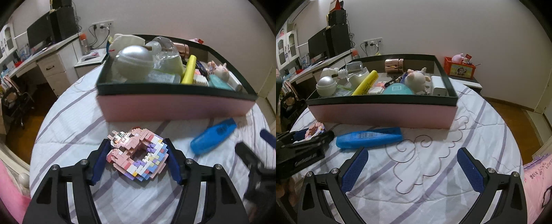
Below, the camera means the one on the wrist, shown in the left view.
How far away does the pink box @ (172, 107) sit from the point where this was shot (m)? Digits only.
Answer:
0.112
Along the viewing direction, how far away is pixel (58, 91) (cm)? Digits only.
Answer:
88.2
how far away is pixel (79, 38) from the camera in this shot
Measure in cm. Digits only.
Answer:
79.3
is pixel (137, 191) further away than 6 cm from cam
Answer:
yes
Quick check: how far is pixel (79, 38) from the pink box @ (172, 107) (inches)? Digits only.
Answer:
47.6
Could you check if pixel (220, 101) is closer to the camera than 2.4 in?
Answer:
no
